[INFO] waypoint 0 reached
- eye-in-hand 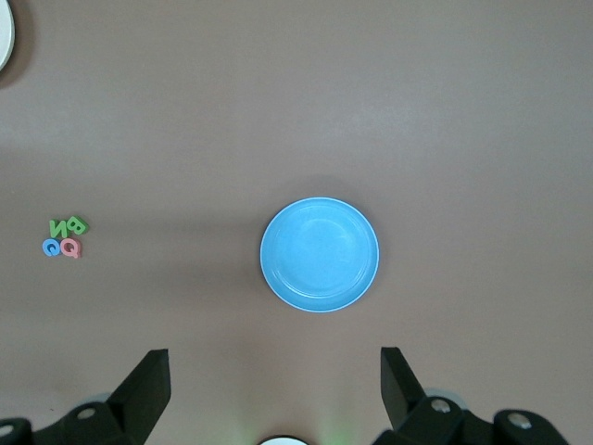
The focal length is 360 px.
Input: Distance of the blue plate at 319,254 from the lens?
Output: 0.620 m
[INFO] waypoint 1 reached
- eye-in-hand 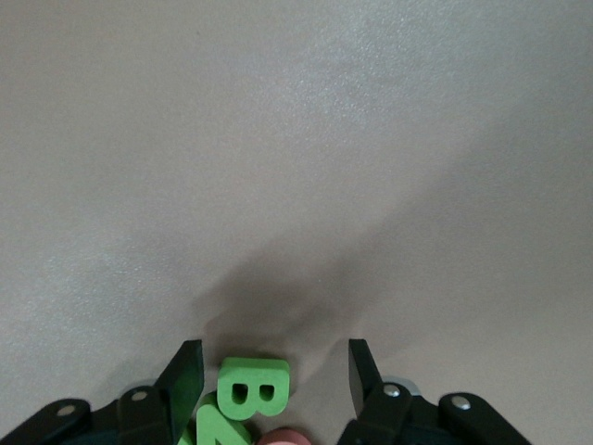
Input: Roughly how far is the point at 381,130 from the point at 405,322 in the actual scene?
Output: 0.086 m
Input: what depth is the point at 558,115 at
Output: 0.153 m
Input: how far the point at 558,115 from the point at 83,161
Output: 0.204 m
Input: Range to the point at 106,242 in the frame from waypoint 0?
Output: 0.637 m
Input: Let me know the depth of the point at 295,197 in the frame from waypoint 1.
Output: 0.154 m
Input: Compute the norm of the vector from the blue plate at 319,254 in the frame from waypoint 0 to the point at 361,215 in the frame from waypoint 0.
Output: 0.100 m
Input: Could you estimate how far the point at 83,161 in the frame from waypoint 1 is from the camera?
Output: 0.151 m
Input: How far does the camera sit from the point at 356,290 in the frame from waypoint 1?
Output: 0.159 m
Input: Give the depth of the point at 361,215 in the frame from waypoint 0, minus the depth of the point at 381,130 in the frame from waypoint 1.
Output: 0.437 m
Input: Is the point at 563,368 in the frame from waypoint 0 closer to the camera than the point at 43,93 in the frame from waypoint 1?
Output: no
